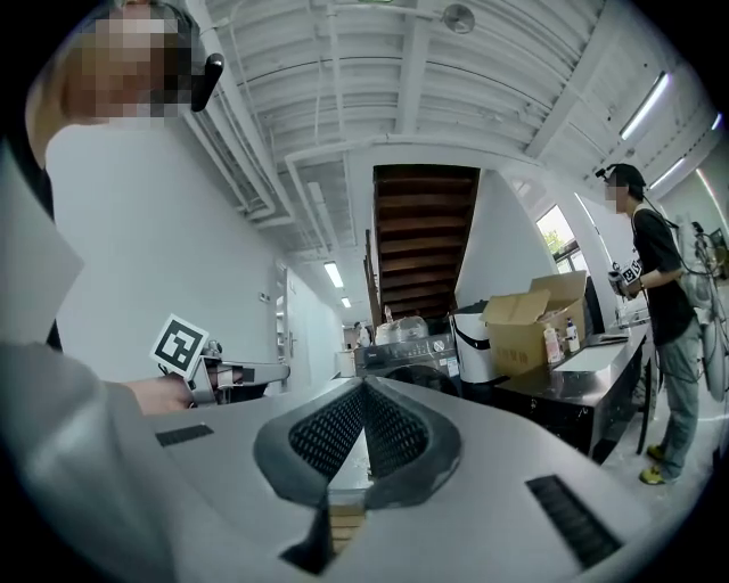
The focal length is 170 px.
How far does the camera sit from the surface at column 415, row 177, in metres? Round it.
1.6

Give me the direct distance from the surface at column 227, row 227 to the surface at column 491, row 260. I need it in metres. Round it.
2.8

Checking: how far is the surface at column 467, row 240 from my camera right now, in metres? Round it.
2.1

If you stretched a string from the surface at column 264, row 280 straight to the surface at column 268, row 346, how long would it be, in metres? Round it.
0.7

